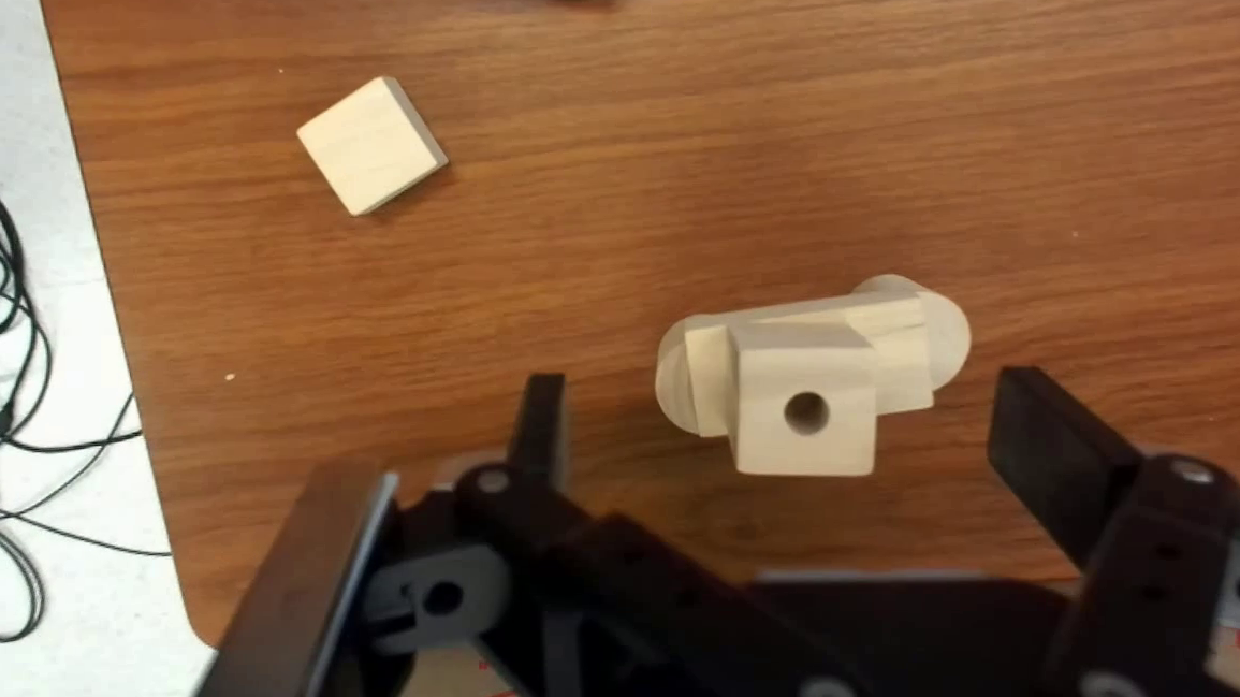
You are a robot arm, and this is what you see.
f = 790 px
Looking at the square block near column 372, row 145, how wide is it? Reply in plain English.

Approximately 1.3 inches.

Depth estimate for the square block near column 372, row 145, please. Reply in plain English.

It's 9.0 inches away.

